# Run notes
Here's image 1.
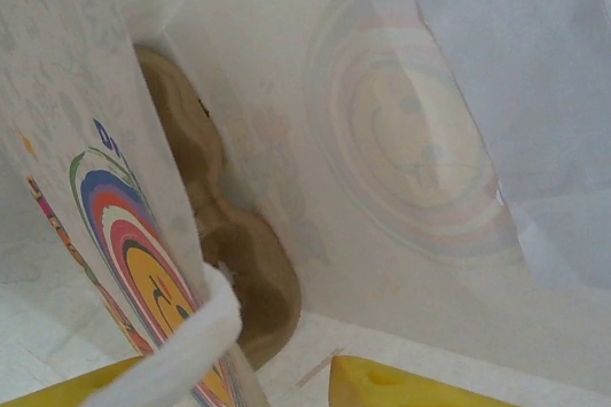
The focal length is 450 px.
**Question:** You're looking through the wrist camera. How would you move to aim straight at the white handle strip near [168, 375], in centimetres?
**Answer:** Left: 1.1 centimetres, up: 2.3 centimetres

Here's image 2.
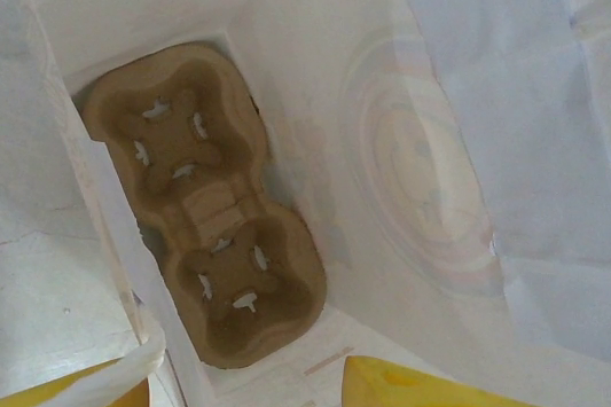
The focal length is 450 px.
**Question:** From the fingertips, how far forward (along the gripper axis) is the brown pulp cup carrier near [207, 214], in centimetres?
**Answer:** About 22.2 centimetres

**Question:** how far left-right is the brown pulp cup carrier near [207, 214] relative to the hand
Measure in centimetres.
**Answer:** Left: 2.4 centimetres

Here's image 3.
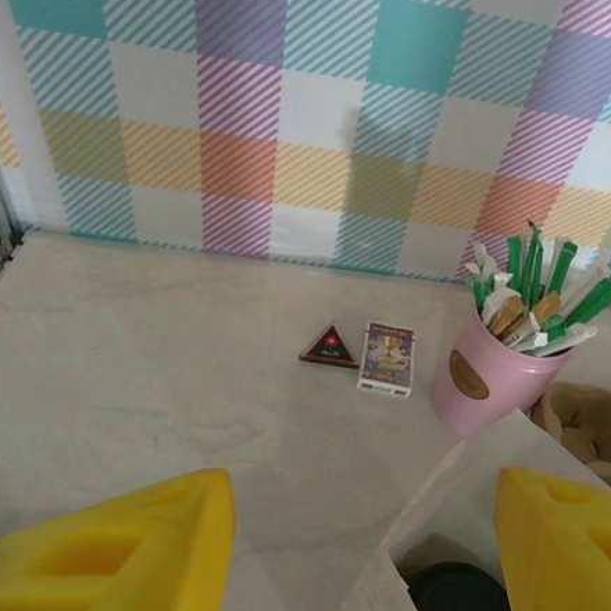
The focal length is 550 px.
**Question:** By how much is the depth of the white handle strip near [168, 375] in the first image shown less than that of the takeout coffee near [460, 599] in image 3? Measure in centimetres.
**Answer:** 27.8 centimetres

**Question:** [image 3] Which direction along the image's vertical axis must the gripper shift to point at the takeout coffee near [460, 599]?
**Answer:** Down

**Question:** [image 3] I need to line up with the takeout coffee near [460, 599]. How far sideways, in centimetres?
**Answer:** Right: 6.3 centimetres

